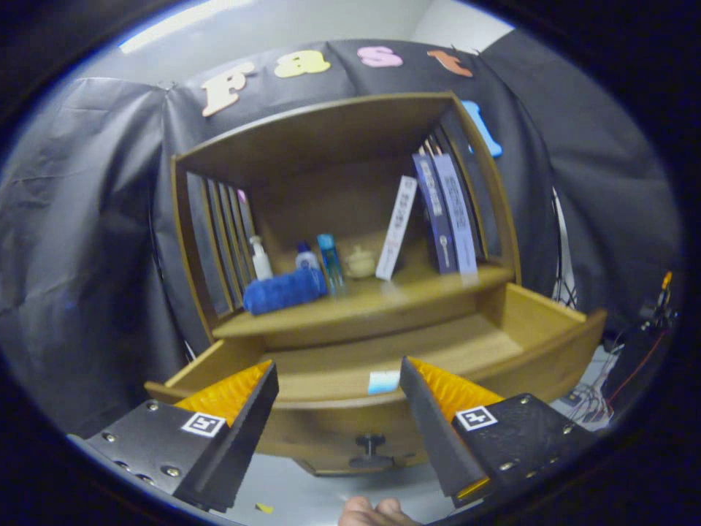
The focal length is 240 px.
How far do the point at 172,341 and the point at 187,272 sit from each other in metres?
0.451

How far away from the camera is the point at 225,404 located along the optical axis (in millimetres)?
79

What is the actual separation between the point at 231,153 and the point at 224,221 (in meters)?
0.184

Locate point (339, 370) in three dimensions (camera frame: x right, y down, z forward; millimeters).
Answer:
(-18, 208, 368)

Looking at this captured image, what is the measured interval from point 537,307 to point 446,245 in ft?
0.727

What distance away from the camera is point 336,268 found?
0.602 metres

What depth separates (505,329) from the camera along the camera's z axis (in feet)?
1.136

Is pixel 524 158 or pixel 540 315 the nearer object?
pixel 540 315

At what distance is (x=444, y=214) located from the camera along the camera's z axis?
423mm

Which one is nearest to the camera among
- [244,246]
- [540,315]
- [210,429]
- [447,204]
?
[210,429]

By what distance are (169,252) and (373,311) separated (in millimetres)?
697

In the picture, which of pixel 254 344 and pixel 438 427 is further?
pixel 254 344

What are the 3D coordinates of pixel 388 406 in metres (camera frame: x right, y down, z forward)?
(0.028, 0.115, 0.138)

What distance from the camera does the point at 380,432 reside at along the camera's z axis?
14.3 centimetres

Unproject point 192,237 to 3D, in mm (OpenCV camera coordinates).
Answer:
(-289, -57, 369)

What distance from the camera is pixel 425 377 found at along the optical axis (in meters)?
0.115

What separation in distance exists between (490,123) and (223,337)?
115.5 centimetres

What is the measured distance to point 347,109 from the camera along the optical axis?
0.348m

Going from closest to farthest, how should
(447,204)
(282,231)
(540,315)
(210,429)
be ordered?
(210,429), (540,315), (447,204), (282,231)

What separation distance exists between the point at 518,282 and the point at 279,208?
0.629 meters

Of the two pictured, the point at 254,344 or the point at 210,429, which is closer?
the point at 210,429

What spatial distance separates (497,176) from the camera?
309mm

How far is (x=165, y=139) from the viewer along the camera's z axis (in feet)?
1.973
